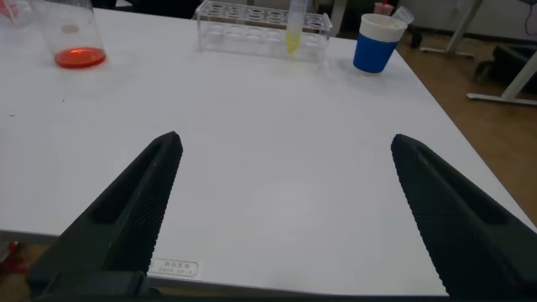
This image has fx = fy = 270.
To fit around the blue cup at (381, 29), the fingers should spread 6.4 centimetres.
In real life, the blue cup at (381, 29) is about 10.3 centimetres long.
